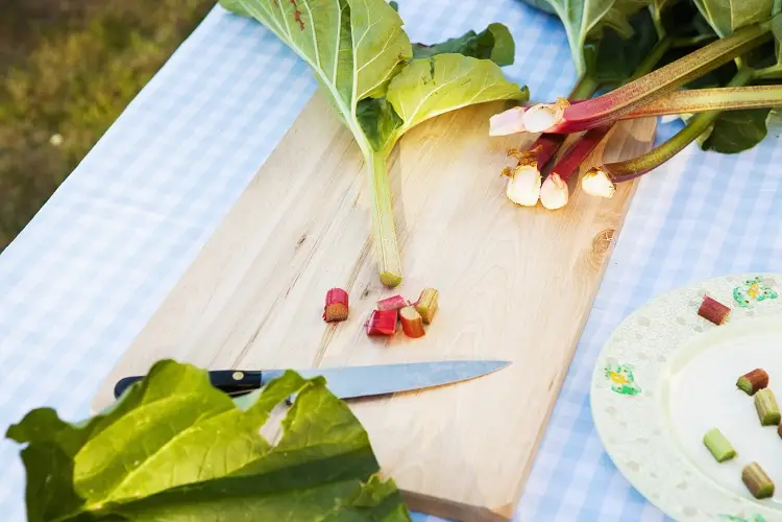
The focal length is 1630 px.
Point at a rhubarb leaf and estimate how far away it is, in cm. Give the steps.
Position in the image: (432, 94)
Endpoints: (361, 121), (501, 71)
Span in the image = sqrt((501 - 361)^2 + (121 - 71)^2) = 149 px
Physical span ≈ 13.6 cm
Depth = focal length * physical span / span in the image = 1630 * 13.6 / 149 = 148.8 cm
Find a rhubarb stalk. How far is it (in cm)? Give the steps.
Position in the image: (642, 87)
Endpoints: (528, 131), (770, 32)
Span in the image = sqrt((770 - 528)^2 + (131 - 32)^2) = 261 px
Physical span ≈ 23.5 cm
Depth = focal length * physical span / span in the image = 1630 * 23.5 / 261 = 146.8 cm
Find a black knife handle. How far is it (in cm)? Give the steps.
Position in the image: (216, 379)
Endpoints: (114, 386), (262, 380)
Span in the image = sqrt((262 - 114)^2 + (386 - 380)^2) = 148 px
Physical span ≈ 11.9 cm
Depth = focal length * physical span / span in the image = 1630 * 11.9 / 148 = 131.1 cm
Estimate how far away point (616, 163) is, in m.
1.464
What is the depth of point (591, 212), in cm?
144.7
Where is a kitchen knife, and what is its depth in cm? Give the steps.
Position in the image: (351, 376)
Endpoints: (114, 388), (508, 363)
Span in the image = sqrt((508 - 114)^2 + (388 - 363)^2) = 395 px
Physical span ≈ 31.9 cm
Depth = focal length * physical span / span in the image = 1630 * 31.9 / 395 = 131.6 cm
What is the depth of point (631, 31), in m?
1.550
